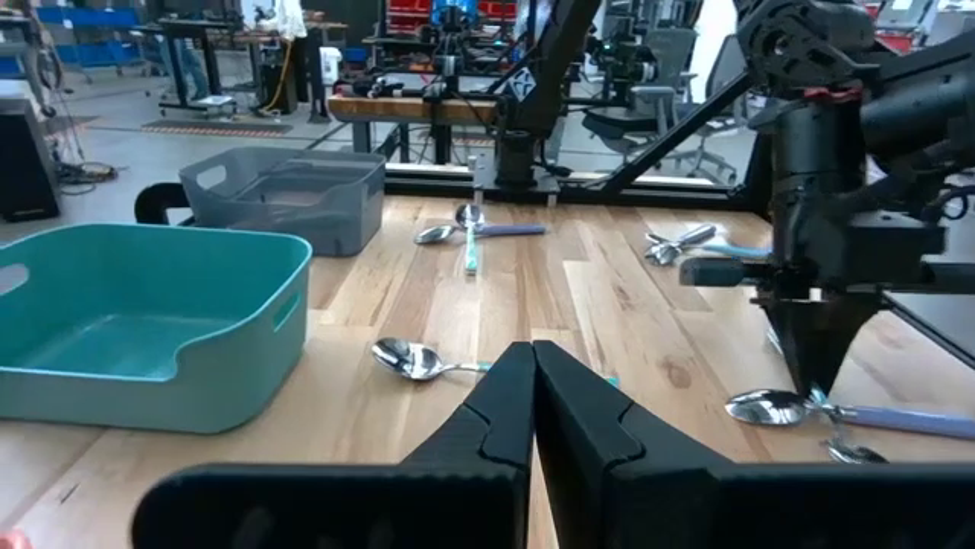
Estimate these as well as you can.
The purple handle at (888, 418): nearer than 500 mm to the end effector's fingertips? (Y/N) Y
